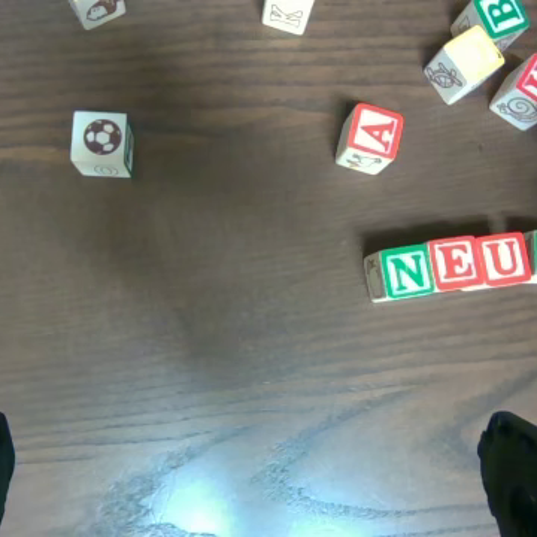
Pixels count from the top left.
can u tell if the cube at (x=469, y=58) is left or right of gripper
=> right
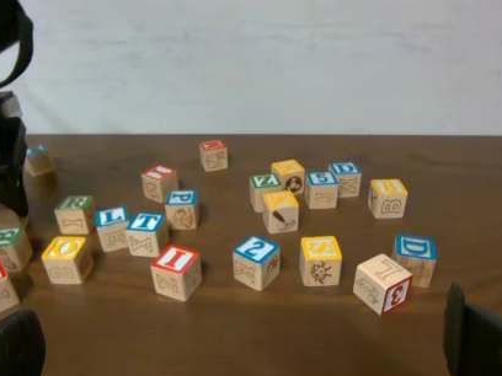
can u tell if the yellow-topped cube at (x=320, y=250) is left or right of gripper
=> right
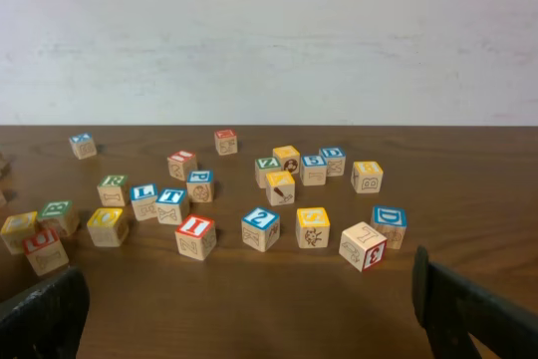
can u tell if the yellow-topped cube at (x=19, y=228) is left or right of gripper
=> left
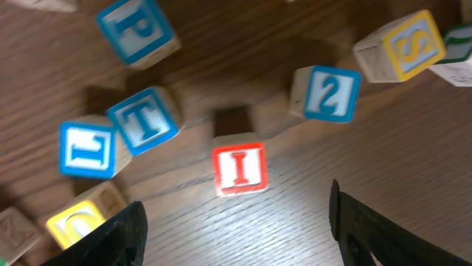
can u tell if the cube at (x=399, y=51) is left or right of gripper
=> right
